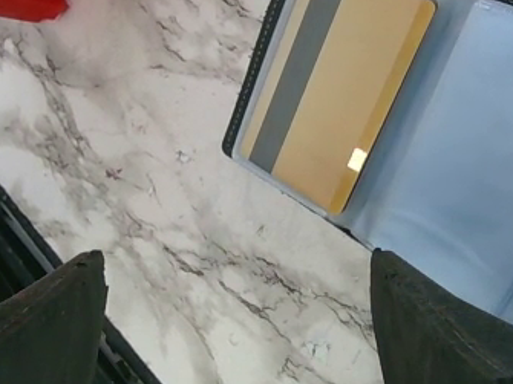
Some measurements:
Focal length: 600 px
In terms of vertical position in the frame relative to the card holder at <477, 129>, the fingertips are further down.
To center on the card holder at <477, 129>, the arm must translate right.
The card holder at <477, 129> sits 19.8 centimeters from the camera.
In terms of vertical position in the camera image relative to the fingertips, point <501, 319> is further down.
